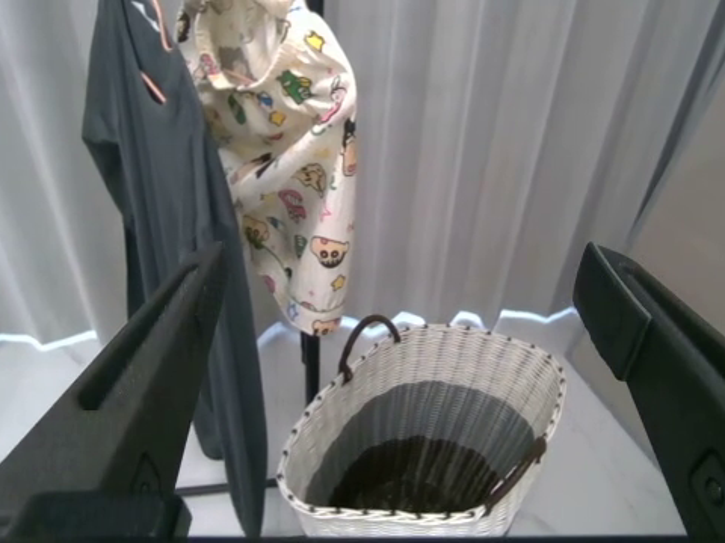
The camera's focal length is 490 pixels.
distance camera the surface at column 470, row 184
about 4.6 feet
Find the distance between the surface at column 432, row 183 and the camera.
about 4.6 feet
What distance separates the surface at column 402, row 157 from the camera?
about 4.4 feet
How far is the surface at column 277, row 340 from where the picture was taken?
about 4.9 feet
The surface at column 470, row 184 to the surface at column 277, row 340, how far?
about 2.4 feet
